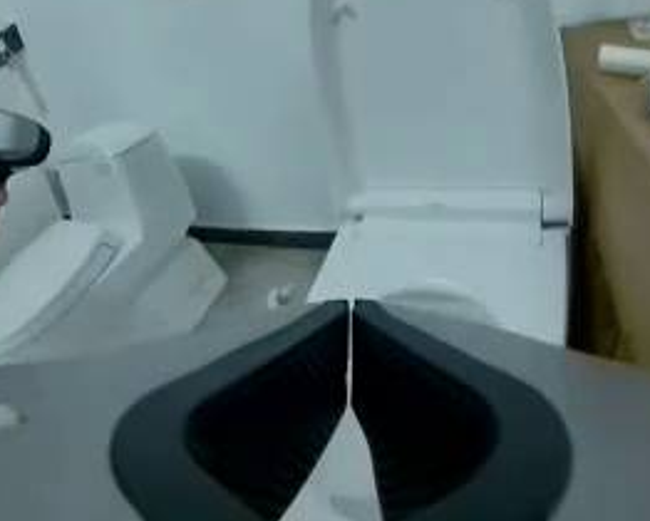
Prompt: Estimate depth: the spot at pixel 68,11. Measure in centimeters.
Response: ~95.1 cm

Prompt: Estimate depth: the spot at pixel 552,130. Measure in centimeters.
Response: ~43.6 cm

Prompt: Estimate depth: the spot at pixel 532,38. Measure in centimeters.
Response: ~38.4 cm

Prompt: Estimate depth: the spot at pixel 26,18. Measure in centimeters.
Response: ~104.8 cm

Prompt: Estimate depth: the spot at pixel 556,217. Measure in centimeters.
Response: ~50.2 cm

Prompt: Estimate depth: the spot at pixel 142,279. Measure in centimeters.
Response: ~105.5 cm

